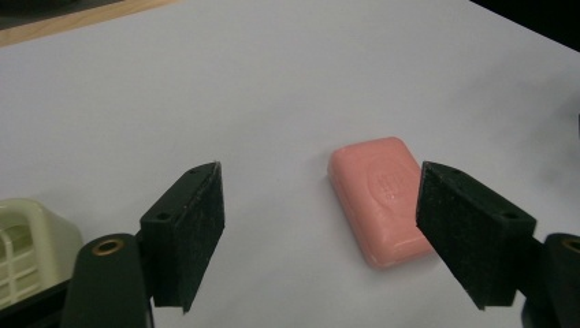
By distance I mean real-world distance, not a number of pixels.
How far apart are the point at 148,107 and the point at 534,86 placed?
35.4 cm

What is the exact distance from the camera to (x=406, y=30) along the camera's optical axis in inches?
12.98

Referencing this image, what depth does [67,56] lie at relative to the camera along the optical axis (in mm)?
271

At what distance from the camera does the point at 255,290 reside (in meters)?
0.164

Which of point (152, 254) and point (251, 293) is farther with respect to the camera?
point (251, 293)

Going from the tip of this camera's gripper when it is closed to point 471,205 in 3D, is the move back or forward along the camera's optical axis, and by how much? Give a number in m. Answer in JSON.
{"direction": "back", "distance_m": 0.038}

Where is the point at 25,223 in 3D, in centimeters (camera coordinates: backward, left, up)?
(-15.4, 13.9, -3.1)

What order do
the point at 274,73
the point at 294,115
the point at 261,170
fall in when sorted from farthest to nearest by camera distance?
the point at 274,73 > the point at 294,115 > the point at 261,170

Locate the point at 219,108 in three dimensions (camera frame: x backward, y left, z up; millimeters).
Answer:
(-243, 58, 46)

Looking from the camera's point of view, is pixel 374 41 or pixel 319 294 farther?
pixel 374 41

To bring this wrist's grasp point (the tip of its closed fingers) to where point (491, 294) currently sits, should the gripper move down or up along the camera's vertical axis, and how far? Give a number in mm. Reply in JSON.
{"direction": "down", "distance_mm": 23}

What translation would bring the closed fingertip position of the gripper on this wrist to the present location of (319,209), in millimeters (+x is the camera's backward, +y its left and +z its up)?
(-82, -10, -22)

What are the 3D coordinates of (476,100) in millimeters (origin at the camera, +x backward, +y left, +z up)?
(-267, -169, 58)

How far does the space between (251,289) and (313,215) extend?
5.9 cm

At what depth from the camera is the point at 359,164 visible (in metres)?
0.184

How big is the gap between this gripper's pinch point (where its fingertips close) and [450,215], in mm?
47

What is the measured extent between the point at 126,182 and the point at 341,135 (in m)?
0.158

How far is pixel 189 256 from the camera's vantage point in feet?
0.240

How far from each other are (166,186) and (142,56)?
5.93 inches

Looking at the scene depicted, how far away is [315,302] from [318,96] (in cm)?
16.6

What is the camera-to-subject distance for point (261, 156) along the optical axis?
21.7 cm

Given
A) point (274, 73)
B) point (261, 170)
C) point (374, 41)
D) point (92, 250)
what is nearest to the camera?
point (92, 250)

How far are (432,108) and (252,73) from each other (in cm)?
16.3

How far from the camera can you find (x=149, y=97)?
0.807 ft

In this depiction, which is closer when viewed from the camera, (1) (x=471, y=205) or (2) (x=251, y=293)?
(1) (x=471, y=205)

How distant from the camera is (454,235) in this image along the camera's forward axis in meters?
0.082

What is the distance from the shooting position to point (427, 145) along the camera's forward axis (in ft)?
0.765
